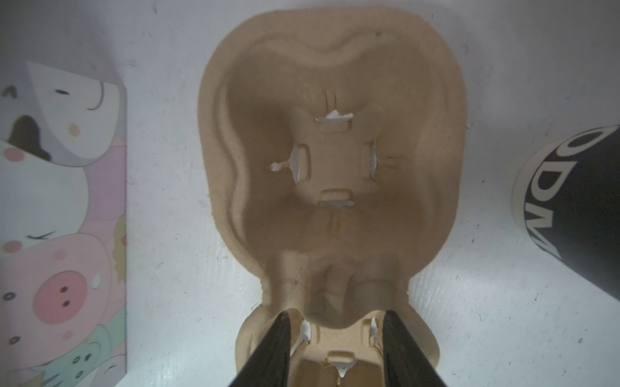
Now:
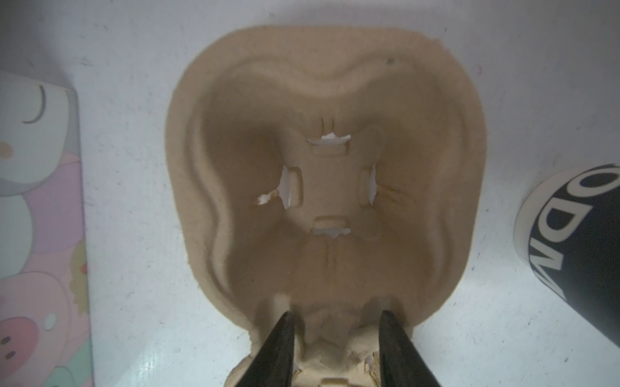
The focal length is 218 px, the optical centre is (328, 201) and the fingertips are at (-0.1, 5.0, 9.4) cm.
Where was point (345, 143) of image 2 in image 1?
[348, 121]
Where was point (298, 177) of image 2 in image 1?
[306, 153]
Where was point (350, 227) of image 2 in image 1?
[353, 200]
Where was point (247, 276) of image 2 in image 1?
[260, 233]
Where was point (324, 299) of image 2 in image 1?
[326, 251]
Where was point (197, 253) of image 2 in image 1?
[219, 204]
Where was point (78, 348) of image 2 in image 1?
[115, 312]
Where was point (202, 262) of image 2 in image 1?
[223, 212]
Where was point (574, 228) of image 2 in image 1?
[561, 184]
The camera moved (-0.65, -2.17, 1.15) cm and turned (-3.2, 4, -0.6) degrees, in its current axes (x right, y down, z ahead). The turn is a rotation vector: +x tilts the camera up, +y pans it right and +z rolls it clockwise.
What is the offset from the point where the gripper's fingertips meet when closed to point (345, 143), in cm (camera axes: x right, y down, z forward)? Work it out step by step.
Match in image 1: (348, 121)
Lens distortion: small
Corrected for the turn = (348, 121) rotated by (3.2, -4, 0.6) degrees = (334, 107)
Shift in y = 107 - 143 = -36 px
Pixels from centre = 107 - 201 = -94 px
Depth = (focal length · move down - pixels from centre · move ahead) / shift = (218 · (-2.17) - (-94) · 1.15) / (-36) = (-473.06 - (-108.1)) / (-36) = -364.96 / (-36) = 10.1 cm
Right of the camera ≈ 0.8 cm
Down from the camera ≈ -2.5 cm
From the fingertips = (right, down, depth) - fingertips = (0.8, -2.5, 10.1) - (-0.1, 5.0, 9.4) = (0.9, -7.5, 0.7) cm
Would the fingertips close on that exact spot? no
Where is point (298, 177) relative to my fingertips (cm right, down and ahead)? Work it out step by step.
Match in image 1: (306, 153)
Lens distortion: small
Corrected for the turn = (306, 153) rotated by (3.2, -4, 0.6) degrees = (291, 139)
Shift in y = 139 - 177 = -38 px
Pixels from centre = 139 - 201 = -62 px
Depth = (focal length · move down - pixels from centre · move ahead) / shift = (218 · (-2.17) - (-62) · 1.15) / (-38) = (-473.06 - (-71.3)) / (-38) = -401.76 / (-38) = 10.6 cm
Right of the camera = (x - centre x) · depth / focal length = (298 - 328) · 10.6 / 218 = -1.5 cm
Down from the camera = (y - centre y) · depth / focal length = (177 - 201) · 10.6 / 218 = -1.2 cm
From the fingertips = (right, down, depth) - fingertips = (-1.5, -1.2, 10.6) - (-0.1, 5.0, 9.4) = (-1.4, -6.2, 1.2) cm
Would the fingertips close on that exact spot? no
